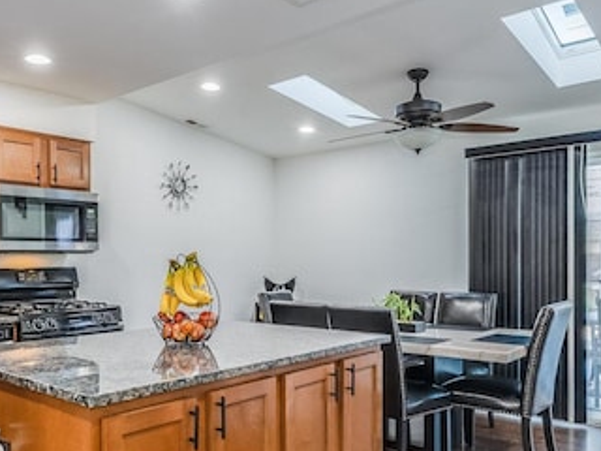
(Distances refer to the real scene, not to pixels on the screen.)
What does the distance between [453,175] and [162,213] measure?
279 cm

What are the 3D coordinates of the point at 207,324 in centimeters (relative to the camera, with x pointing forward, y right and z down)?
(227, -37, 39)

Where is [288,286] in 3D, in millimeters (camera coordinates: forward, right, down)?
(6724, -167, 708)

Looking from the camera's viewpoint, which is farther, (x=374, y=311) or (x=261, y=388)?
(x=374, y=311)

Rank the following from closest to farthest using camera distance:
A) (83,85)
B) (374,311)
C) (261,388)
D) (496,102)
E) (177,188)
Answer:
(261,388) → (374,311) → (83,85) → (496,102) → (177,188)

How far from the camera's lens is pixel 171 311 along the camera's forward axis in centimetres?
231

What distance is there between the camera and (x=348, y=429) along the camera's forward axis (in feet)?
8.32

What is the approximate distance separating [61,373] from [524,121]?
4755 millimetres

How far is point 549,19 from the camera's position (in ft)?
13.7

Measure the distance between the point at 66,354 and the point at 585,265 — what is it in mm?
4337

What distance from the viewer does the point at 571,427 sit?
16.2ft

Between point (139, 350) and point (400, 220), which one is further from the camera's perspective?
point (400, 220)

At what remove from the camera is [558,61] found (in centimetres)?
450

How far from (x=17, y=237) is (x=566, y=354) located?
433 cm

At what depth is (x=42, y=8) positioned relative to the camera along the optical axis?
2.78m

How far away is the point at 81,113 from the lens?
445 cm

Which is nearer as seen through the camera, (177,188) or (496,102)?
(496,102)

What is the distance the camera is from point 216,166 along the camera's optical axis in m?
6.33

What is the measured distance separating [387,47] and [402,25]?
1.07ft

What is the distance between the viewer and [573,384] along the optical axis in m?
4.99

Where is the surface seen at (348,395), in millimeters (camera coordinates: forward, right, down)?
(2546, 195, 736)

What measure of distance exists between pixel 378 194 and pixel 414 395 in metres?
3.03

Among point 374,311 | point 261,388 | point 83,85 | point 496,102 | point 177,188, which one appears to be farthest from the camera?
point 177,188
